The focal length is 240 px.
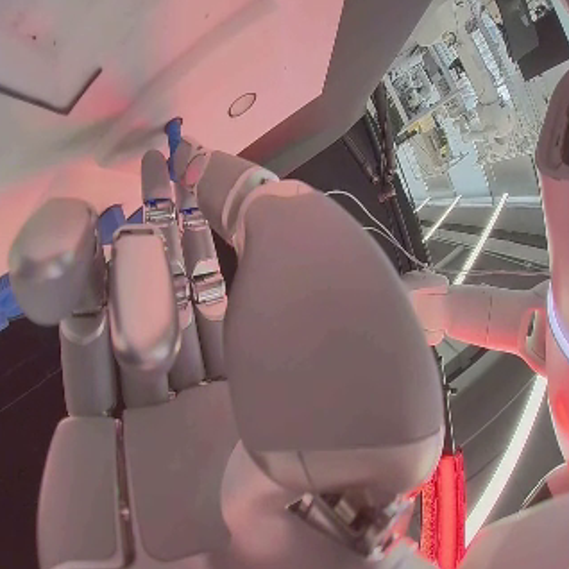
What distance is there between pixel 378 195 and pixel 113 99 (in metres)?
0.72

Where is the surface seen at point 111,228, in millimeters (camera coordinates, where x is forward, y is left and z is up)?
(141, 122, 29)

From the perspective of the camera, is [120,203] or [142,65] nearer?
[142,65]

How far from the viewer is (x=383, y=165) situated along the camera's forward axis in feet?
2.10

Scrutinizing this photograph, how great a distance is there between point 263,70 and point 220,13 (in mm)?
65

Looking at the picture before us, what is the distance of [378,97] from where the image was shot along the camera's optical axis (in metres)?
0.54

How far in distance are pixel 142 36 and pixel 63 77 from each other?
0.099 ft

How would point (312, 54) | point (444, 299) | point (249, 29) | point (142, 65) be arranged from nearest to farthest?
point (142, 65), point (249, 29), point (312, 54), point (444, 299)

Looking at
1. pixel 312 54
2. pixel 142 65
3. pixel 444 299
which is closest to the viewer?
pixel 142 65

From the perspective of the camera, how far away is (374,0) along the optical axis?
0.12 meters

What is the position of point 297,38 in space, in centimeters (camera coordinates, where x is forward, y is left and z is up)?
(11.6, -1.3, 11.9)

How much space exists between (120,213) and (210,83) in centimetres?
10.3

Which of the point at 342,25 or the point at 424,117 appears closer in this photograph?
the point at 342,25

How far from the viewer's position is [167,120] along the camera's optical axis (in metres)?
0.11

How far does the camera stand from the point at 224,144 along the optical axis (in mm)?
185

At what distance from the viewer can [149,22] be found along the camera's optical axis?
1.93 inches

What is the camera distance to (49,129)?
57 millimetres

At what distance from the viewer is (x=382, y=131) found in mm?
591

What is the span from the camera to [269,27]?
0.09 m

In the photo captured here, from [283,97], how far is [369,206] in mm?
570

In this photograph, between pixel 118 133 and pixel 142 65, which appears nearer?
pixel 142 65

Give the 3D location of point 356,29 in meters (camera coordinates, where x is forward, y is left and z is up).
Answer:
(0.145, -0.065, 0.158)

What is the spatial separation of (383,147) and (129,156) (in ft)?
2.21
